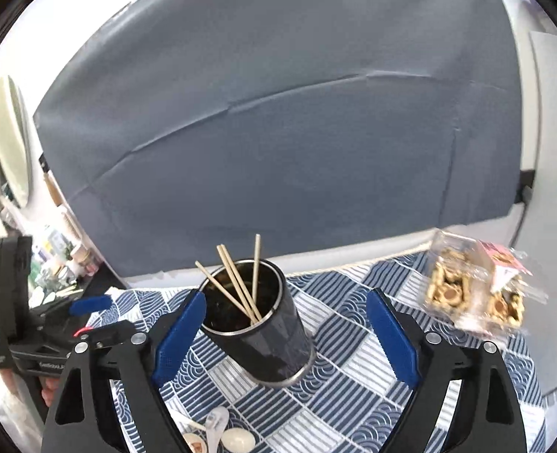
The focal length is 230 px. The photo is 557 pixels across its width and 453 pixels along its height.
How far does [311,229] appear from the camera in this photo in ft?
1.421

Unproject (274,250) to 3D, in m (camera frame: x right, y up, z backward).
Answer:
(-0.007, -0.050, -0.472)

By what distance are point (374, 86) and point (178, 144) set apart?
0.328 m

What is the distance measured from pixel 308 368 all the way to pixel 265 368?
8.2cm

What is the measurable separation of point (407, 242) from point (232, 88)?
426 millimetres

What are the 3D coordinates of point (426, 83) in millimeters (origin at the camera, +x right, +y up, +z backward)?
(227, 223, -243)

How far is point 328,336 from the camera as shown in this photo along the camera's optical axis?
12.34 inches

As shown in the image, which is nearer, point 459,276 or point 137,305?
point 459,276

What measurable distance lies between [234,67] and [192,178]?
0.207 meters

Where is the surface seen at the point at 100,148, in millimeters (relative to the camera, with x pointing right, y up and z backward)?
(-382, 167, -354)

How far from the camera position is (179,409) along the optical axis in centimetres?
25.2

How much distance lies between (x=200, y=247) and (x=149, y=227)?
134 millimetres

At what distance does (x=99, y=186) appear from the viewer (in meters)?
0.409

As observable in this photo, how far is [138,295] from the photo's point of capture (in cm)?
50.5

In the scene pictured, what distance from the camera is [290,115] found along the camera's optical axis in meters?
0.309

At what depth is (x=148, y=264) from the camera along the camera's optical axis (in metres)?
0.549

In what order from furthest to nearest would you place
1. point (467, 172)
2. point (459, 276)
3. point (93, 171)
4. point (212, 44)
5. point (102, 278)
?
point (102, 278)
point (93, 171)
point (467, 172)
point (459, 276)
point (212, 44)

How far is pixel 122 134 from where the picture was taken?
33.6cm

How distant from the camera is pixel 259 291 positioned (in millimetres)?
266

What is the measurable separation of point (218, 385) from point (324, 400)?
0.163 m

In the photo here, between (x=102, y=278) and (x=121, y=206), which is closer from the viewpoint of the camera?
(x=121, y=206)

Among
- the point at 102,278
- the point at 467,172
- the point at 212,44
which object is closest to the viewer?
the point at 212,44

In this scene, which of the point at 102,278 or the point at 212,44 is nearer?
the point at 212,44
